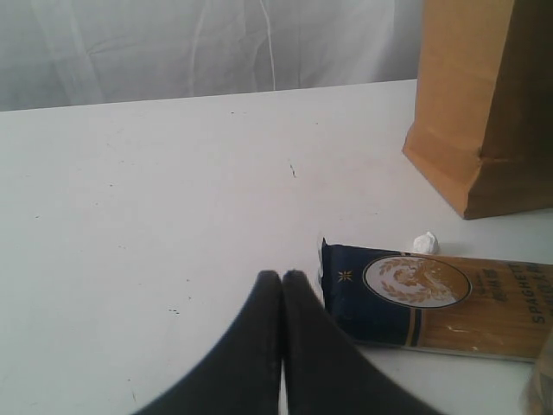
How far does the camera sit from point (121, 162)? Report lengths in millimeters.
The depth is 531 millimeters.
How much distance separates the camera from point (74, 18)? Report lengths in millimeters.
Around 698 millimeters.
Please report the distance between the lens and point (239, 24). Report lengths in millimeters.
Roughly 735 millimeters.
